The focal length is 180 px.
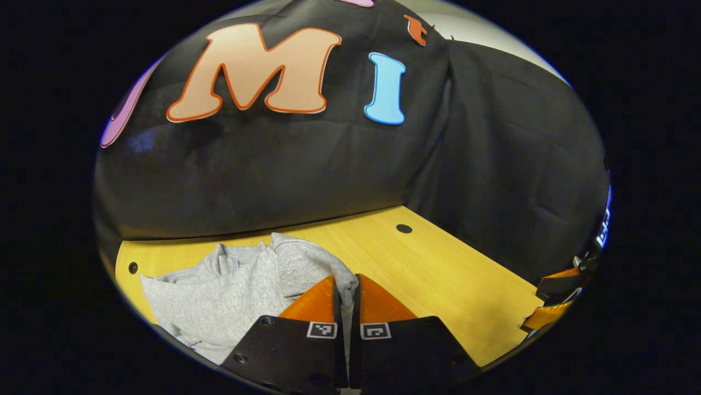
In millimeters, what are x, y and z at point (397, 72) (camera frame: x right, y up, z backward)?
(134, 417, -358)

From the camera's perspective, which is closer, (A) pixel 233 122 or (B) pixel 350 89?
(A) pixel 233 122

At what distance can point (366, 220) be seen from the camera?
53.9 centimetres

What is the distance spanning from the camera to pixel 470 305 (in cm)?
23.9

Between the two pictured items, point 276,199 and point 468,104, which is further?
point 468,104

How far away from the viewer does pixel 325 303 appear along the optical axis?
89mm

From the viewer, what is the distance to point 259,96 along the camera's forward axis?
0.259 metres

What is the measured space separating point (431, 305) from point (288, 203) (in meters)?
0.394

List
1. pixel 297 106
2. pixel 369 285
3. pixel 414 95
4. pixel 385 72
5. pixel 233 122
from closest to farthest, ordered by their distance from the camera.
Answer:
pixel 369 285, pixel 233 122, pixel 297 106, pixel 385 72, pixel 414 95

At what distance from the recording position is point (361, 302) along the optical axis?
0.302ft

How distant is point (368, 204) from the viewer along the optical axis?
527 millimetres

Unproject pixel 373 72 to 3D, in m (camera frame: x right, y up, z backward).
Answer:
(0.061, 0.383, -0.342)

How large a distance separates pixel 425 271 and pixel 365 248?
160 mm

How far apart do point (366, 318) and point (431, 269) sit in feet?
1.167

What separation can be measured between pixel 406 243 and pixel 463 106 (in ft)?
1.884

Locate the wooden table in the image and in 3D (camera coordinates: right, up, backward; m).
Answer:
(438, 274), at (0.206, -0.194, -0.342)

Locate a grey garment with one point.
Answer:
[241,291]

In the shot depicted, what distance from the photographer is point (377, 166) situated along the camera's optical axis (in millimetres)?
482

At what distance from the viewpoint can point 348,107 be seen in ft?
1.199
